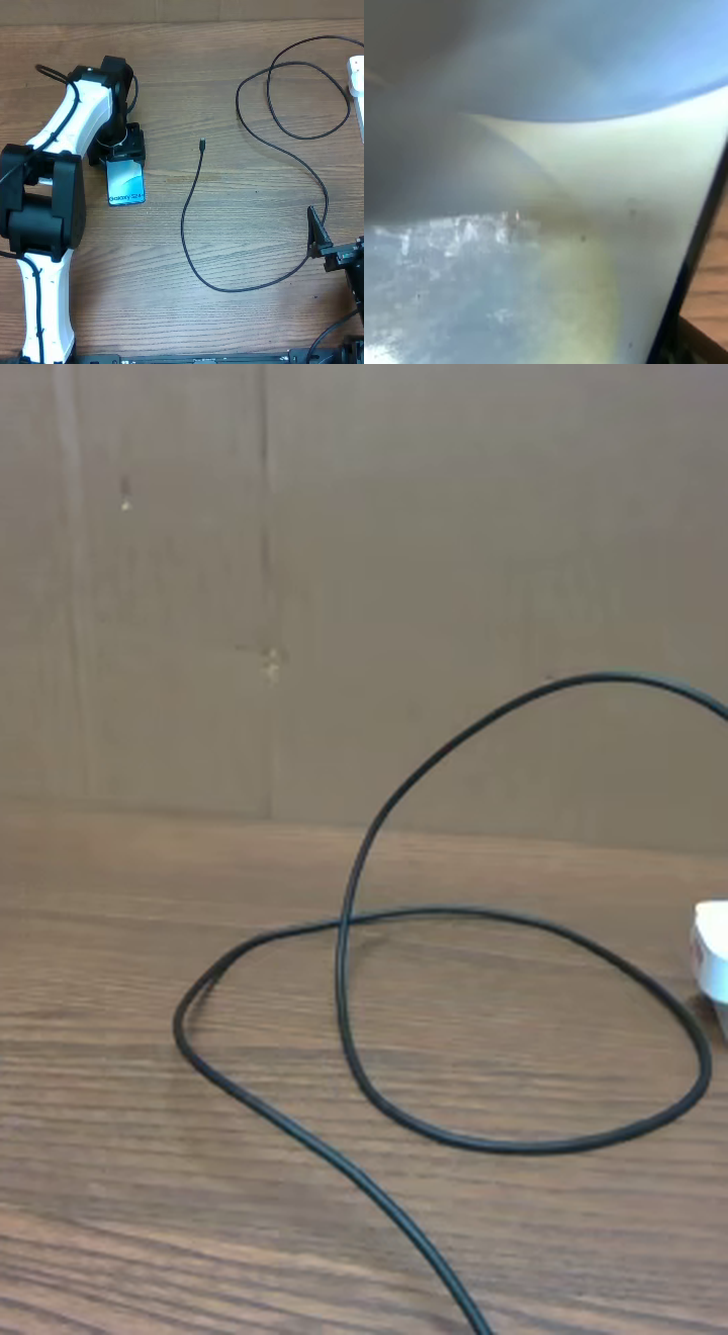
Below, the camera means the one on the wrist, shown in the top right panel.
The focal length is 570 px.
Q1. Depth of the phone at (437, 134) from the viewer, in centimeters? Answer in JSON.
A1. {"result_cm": 6.6}

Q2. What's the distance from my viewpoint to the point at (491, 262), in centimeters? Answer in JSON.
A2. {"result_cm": 7.8}

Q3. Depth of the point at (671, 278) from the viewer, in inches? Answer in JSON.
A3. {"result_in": 3.4}

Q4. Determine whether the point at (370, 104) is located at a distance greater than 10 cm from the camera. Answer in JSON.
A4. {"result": false}

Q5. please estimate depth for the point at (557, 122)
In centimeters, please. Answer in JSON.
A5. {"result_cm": 6.9}

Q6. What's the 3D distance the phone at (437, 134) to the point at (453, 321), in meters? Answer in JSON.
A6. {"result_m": 0.031}

